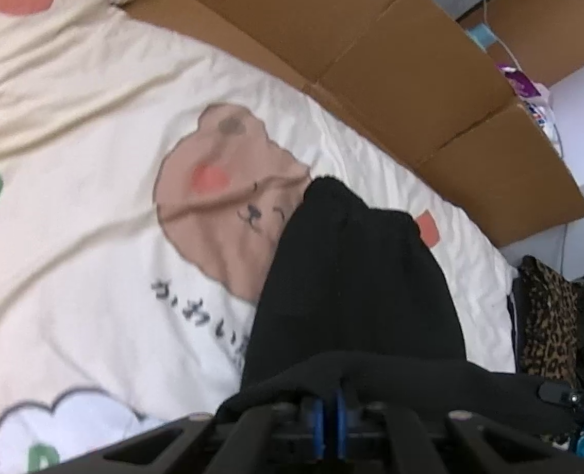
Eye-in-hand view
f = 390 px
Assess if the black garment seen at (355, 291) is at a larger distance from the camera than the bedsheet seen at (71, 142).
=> yes
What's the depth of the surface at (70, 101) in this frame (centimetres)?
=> 27.7 cm
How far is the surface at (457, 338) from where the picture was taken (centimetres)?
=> 39.4 cm
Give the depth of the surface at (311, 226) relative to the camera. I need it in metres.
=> 0.336 m
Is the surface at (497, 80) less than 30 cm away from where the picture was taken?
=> no
